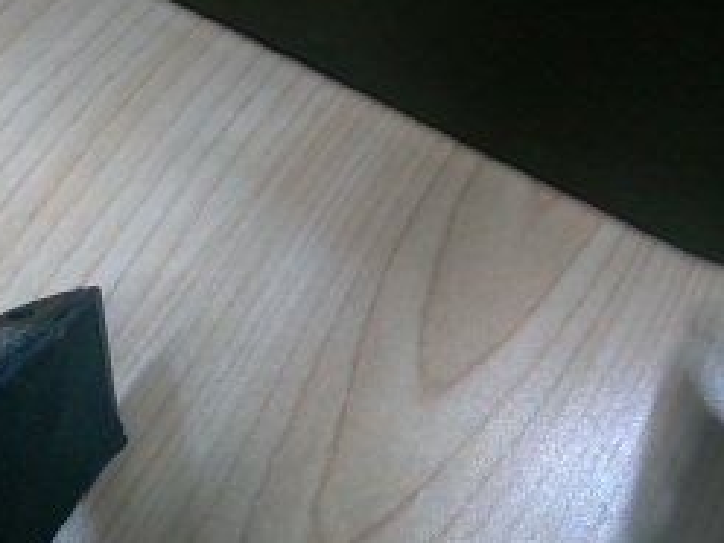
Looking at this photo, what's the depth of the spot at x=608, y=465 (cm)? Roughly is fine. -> The camera is 9 cm from the spot at x=608, y=465.
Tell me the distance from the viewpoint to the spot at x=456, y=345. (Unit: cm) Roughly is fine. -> 10 cm, roughly.
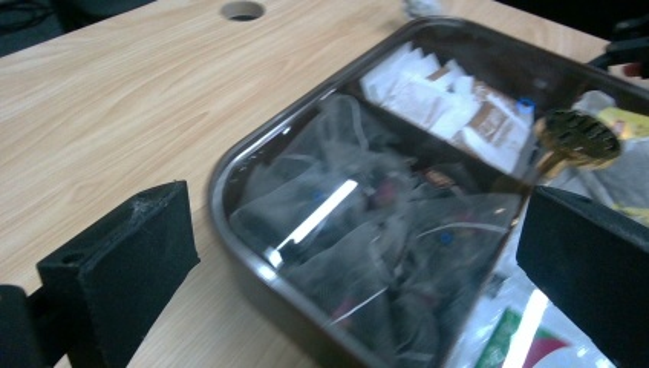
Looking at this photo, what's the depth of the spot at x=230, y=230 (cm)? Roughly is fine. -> The camera is 13 cm from the spot at x=230, y=230.
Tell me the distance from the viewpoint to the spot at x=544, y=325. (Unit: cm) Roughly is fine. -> 13 cm, roughly.
